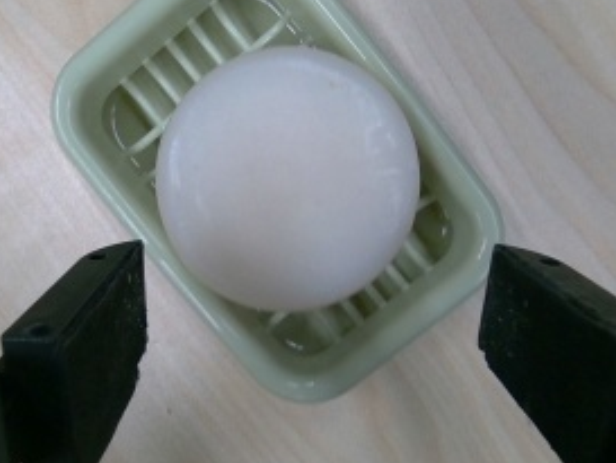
### What's the camera depth reading for the pale green slatted soap dish near (82, 84) (cm)? Return JSON.
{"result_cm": 13.0}

### What is the depth value of the round white soap near (289, 177) (cm)? Return JSON.
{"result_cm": 11.4}

### Along the viewing direction, how far away is the point at (159, 197) (cm)? Return JSON.
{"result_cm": 11.8}

### From the viewpoint of this shot, is the point at (75, 172) under 12 cm away? Return JSON.
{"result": false}

### In this image, is the point at (364, 84) over 7 cm away from the camera? Return JSON.
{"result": true}

### Distance between the round white soap near (289, 177) and the point at (159, 197) please
(Unit: cm) Return JSON.
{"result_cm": 3.3}

### What depth would a depth sensor at the camera report for the point at (391, 161) (cm)? Return JSON.
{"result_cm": 11.7}

### Give me the depth of the point at (526, 369). (Unit: cm) Return JSON.
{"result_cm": 8.8}

